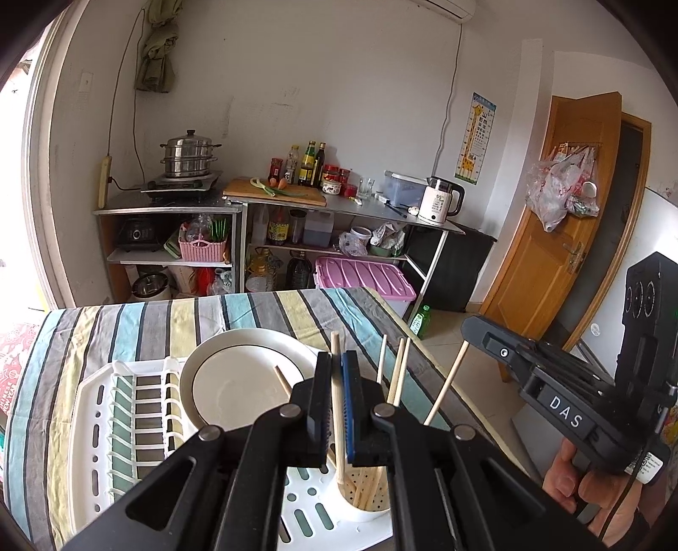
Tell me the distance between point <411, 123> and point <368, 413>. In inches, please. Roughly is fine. Around 67 in.
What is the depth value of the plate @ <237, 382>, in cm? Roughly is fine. Around 26 cm.
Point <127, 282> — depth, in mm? Around 1106 mm.
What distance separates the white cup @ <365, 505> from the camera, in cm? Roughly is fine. Around 17 cm.
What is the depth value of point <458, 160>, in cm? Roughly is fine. Around 150 cm.
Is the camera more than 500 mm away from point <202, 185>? Yes.
